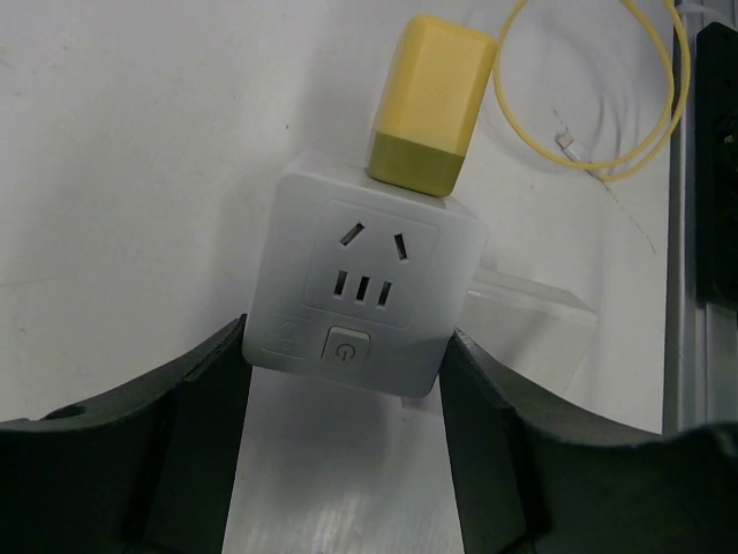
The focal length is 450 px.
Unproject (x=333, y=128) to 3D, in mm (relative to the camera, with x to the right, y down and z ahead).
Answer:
(-16, -73, 216)

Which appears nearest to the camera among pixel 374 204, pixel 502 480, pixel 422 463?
pixel 502 480

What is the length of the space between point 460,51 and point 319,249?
0.065 meters

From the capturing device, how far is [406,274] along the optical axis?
0.402 feet

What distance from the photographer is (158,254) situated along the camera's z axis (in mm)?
180

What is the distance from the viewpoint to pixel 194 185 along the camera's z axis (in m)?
0.191

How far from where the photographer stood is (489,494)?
0.089 meters

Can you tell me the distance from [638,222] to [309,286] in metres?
0.220

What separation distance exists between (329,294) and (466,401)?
45 mm

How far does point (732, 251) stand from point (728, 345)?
0.176 ft

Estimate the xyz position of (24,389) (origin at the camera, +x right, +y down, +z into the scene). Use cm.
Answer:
(-12.0, 3.9, 15.7)

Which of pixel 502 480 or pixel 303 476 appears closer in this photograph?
pixel 502 480

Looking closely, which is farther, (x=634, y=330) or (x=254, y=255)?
(x=634, y=330)

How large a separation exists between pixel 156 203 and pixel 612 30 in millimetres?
299

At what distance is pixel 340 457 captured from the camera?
0.181 meters

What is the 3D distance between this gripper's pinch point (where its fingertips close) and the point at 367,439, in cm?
6.0

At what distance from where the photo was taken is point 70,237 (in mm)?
173

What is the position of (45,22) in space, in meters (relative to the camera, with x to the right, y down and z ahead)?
(-0.137, -0.110, 0.190)

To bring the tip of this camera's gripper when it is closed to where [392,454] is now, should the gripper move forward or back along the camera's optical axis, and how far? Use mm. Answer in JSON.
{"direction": "forward", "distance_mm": 38}

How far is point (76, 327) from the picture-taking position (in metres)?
0.166

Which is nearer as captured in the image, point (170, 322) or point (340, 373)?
point (340, 373)

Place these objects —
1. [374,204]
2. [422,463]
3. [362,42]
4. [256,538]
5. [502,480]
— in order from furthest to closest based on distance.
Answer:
[362,42] > [422,463] > [256,538] > [374,204] > [502,480]

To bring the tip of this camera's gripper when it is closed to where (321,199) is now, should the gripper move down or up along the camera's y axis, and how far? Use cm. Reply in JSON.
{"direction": "up", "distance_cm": 3.8}

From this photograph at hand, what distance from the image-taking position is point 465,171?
0.231 m

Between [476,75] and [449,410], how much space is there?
3.68 inches

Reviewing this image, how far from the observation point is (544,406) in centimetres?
8.2

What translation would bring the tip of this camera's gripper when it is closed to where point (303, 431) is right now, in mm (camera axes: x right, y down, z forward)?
(-19, 42, 30)
